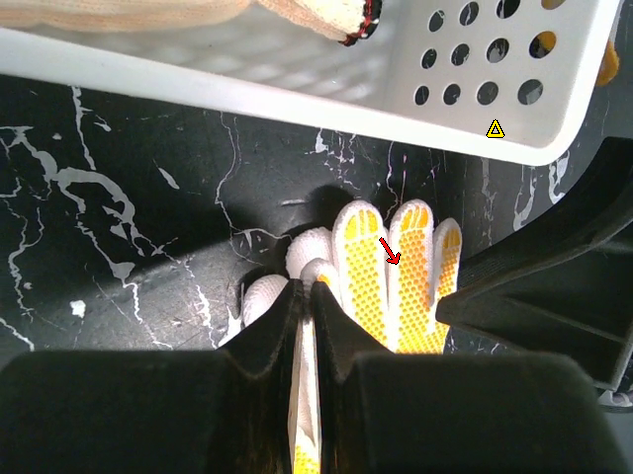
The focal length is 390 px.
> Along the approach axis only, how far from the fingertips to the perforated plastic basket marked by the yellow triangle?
37 millimetres.
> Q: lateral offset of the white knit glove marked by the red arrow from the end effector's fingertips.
45 millimetres to the right.
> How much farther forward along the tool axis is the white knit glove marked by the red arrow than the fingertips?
38 millimetres.
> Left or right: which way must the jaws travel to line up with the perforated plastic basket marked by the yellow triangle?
Right.
